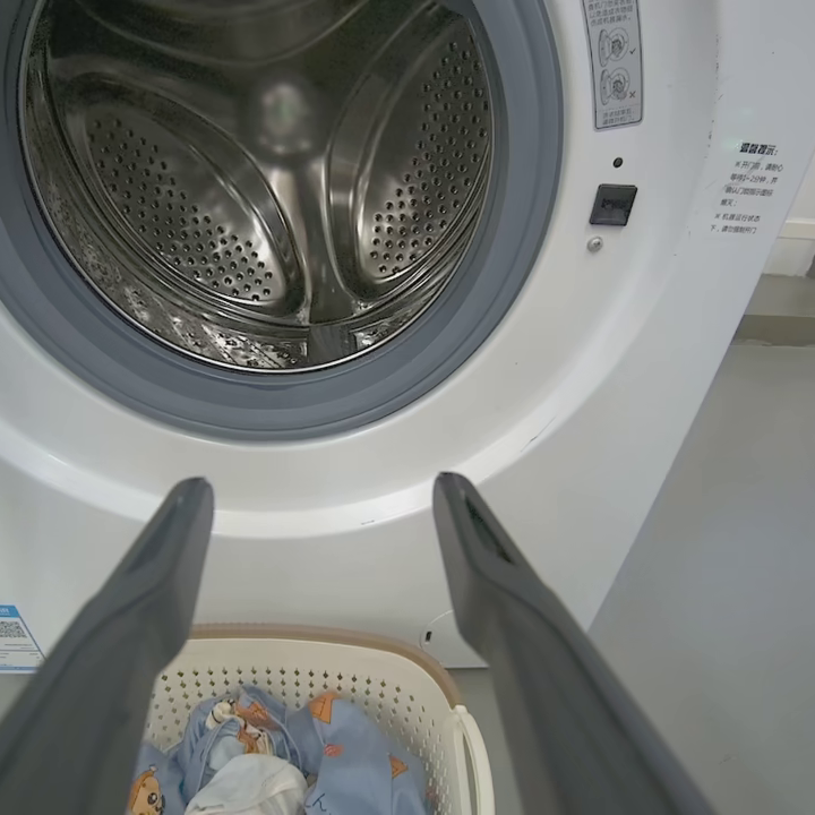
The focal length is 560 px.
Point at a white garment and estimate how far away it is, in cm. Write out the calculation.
Pixel: (276, 785)
Edges: (207, 784), (306, 784)
Apparent span = 306 − 207 = 99 px
Actual span ≈ 6.8 cm
Depth = focal length × actual span ÷ apparent span = 560 × 6.8 ÷ 99 = 38.5 cm
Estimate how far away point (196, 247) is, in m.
0.608
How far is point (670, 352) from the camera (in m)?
0.332
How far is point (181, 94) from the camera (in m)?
0.543
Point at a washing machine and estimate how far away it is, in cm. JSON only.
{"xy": [276, 303], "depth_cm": 66.6}
